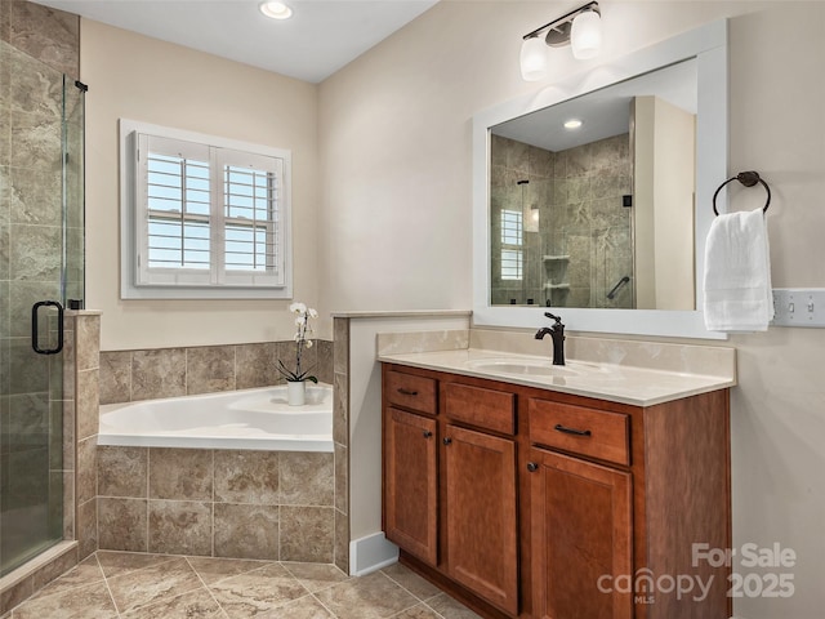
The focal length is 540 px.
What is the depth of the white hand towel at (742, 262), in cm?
158.3
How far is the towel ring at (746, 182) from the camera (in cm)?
165.8
